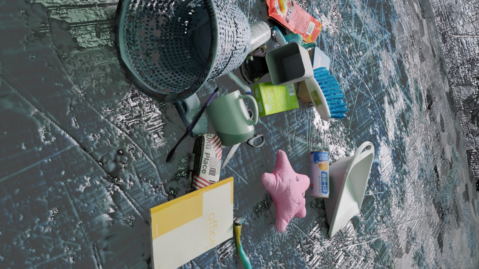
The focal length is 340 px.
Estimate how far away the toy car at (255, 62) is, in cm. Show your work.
Edges: (239, 70), (267, 50)
Real span parallel to the image plane ≈ 8.7 cm
Span in the image = sqrt((267 - 239)^2 + (70 - 50)^2) = 34 px
Distance = focal length * real span / span in the image = 340 * 8.7 / 34 = 87.0 cm
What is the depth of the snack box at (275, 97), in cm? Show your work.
Edges: (256, 100), (295, 91)
Real span parallel to the image plane ≈ 11.0 cm
Span in the image = sqrt((295 - 256)^2 + (100 - 91)^2) = 40 px
Distance = focal length * real span / span in the image = 340 * 11.0 / 40 = 93.5 cm
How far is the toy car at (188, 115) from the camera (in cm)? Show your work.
Edges: (186, 98), (204, 133)
Real span parallel to the image plane ≈ 8.3 cm
Span in the image = sqrt((204 - 186)^2 + (133 - 98)^2) = 39 px
Distance = focal length * real span / span in the image = 340 * 8.3 / 39 = 72.4 cm
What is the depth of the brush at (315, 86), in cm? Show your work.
Edges: (275, 26), (327, 120)
Real span parallel to the image plane ≈ 30.4 cm
Span in the image = sqrt((327 - 275)^2 + (120 - 26)^2) = 107 px
Distance = focal length * real span / span in the image = 340 * 30.4 / 107 = 96.6 cm
